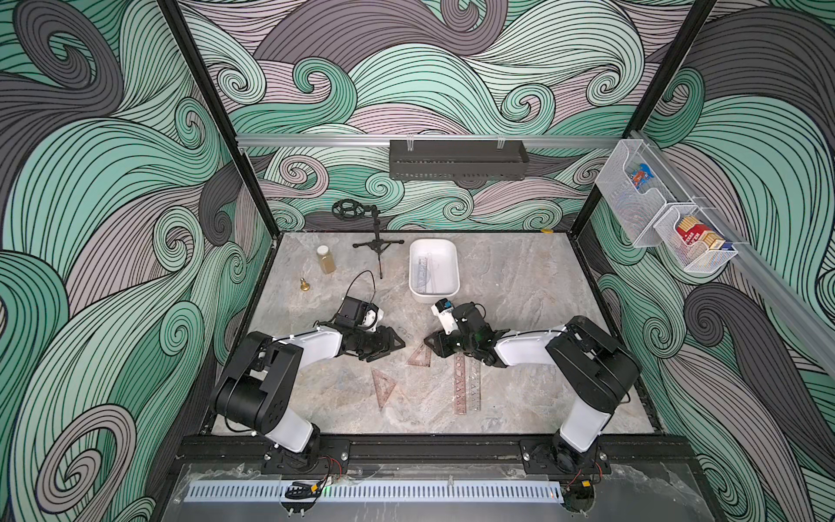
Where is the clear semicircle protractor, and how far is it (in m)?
(423, 272), 1.107 m
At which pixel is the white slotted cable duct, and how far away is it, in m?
(549, 491), 0.705 m
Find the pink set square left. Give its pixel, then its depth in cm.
(384, 386), 85.6 cm
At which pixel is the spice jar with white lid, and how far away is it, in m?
(328, 266), 1.087 m
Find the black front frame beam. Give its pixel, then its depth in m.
(181, 449), 0.763 m
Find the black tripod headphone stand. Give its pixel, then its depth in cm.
(350, 210), 97.0 cm
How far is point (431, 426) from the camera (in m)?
0.796
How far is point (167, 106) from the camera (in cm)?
73.3
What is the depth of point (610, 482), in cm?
72.1
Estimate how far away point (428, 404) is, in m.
0.831
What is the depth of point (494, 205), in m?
1.198
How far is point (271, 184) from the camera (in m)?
1.114
